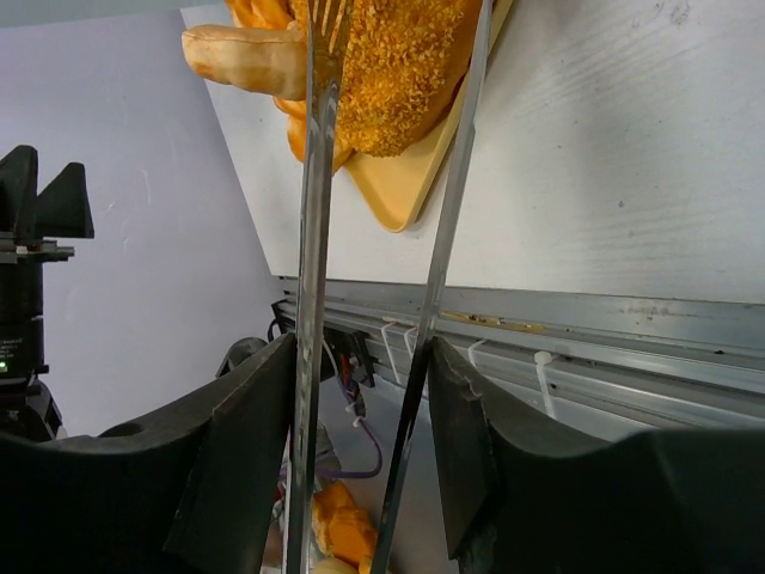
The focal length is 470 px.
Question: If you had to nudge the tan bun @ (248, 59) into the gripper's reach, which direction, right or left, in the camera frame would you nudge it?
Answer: right

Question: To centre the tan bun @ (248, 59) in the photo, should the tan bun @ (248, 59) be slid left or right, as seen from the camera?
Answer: right

